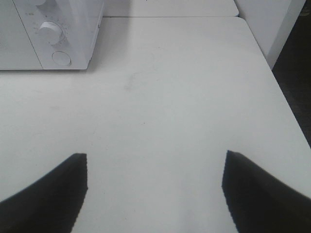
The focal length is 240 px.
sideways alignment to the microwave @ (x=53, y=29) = left by 17.0 centimetres
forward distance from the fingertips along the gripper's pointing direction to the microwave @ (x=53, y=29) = 35.1 centimetres
